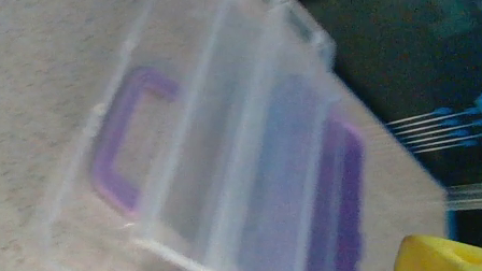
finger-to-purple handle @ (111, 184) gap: 25.6 cm
